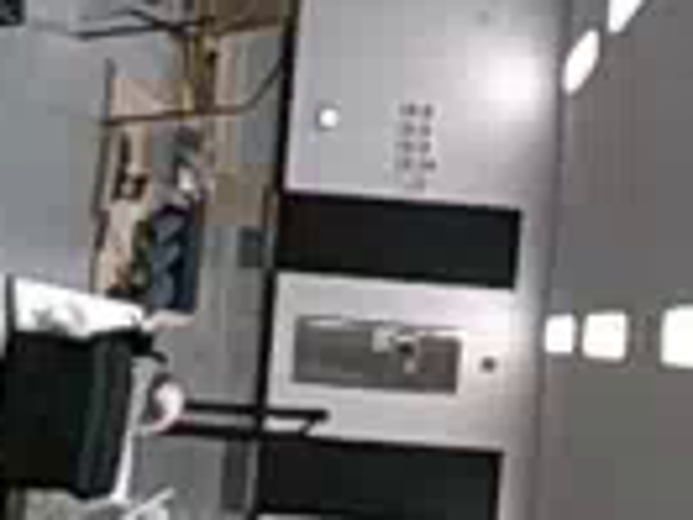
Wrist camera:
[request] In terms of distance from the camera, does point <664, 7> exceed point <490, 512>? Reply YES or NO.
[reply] NO
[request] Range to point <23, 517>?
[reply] About 5.2 ft
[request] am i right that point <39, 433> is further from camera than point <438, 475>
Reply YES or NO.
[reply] NO
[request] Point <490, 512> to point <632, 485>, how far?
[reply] About 11.5 ft
